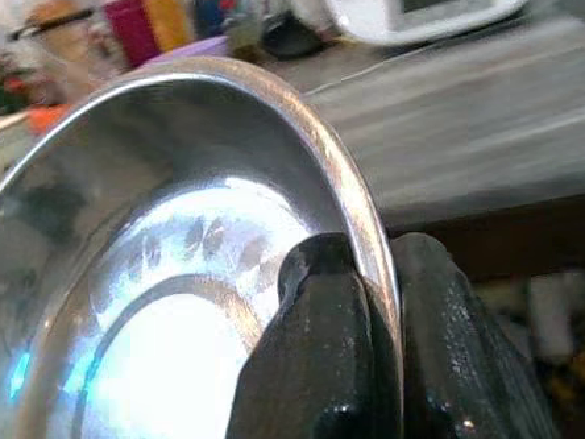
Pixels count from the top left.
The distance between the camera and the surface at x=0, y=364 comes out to 6.8 in.
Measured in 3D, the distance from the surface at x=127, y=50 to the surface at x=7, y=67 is 8.6 in.
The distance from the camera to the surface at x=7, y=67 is 38.4 in.
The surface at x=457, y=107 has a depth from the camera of 16.5 in.
